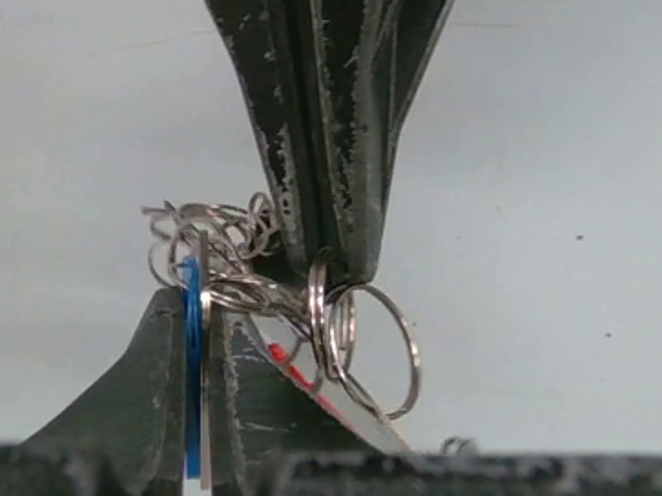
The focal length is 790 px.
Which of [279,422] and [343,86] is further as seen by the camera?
[343,86]

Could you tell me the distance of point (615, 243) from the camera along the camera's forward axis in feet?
1.274

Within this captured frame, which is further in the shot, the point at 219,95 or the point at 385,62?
the point at 219,95

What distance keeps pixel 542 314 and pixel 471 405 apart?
0.055 metres

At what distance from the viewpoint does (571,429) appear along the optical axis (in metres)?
0.381

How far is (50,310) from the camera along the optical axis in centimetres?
46.2

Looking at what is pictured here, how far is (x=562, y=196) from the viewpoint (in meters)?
0.397

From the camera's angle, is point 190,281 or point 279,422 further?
point 190,281

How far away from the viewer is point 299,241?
13.1 centimetres

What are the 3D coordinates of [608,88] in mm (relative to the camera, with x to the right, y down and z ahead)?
(131, -78, 399)

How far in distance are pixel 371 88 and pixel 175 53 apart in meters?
0.374

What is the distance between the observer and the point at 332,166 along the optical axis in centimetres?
12.2

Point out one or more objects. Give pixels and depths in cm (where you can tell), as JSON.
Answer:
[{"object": "keys", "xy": [217, 252]}, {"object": "blue tag", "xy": [190, 371], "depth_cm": 10.4}]

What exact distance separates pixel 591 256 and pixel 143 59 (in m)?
0.277

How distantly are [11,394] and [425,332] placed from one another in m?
0.251

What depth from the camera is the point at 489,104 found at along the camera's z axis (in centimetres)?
41.2

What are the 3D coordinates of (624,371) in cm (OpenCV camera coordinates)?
(12.9, 5.5, 37.9)

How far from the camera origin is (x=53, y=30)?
19.39 inches
